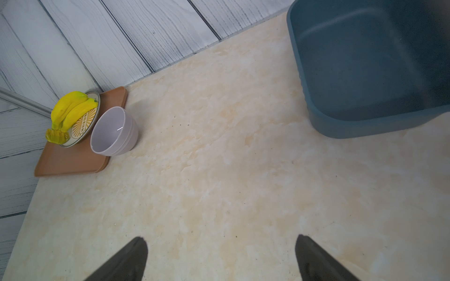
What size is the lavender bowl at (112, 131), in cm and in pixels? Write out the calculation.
Physical span: about 11.6 cm
Edge pixels: (99, 154), (130, 115)
Apparent span = sqrt((130 - 99)^2 + (154 - 115)^2) = 50 px
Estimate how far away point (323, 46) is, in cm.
28.3
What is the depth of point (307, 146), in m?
0.243
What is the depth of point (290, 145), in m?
0.253
